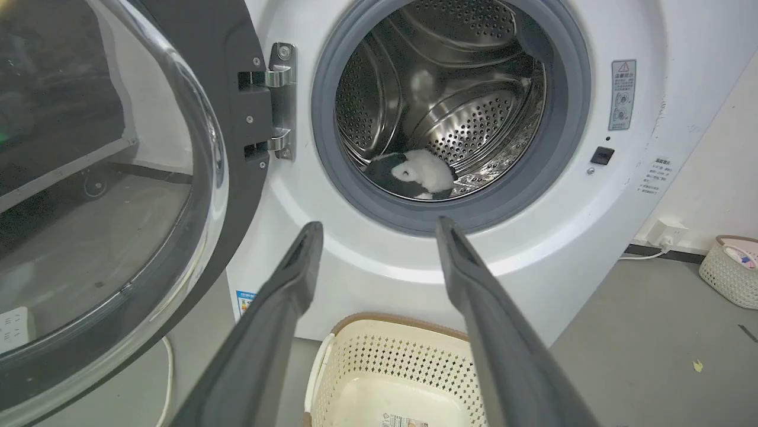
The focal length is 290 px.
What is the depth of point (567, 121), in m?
0.345
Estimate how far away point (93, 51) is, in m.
0.185
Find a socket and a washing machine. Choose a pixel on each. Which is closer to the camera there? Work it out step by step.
Socket: at (667, 229), depth ~ 95.6 cm
Washing machine: at (559, 93), depth ~ 34.3 cm
Comparison: 34.3 < 95.6
Closer: washing machine
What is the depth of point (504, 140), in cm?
71.8
